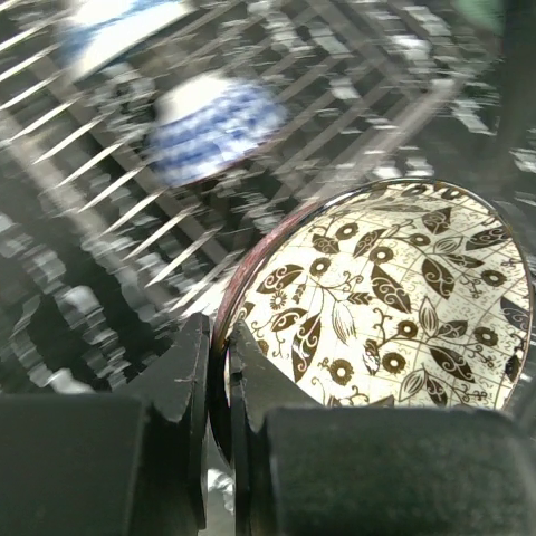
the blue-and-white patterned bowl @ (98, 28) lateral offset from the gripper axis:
Left: 0.098 meters
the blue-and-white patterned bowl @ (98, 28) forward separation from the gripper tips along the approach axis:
0.269 meters
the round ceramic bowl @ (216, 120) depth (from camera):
0.326 meters
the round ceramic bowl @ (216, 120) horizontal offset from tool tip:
Left: 0.009 meters
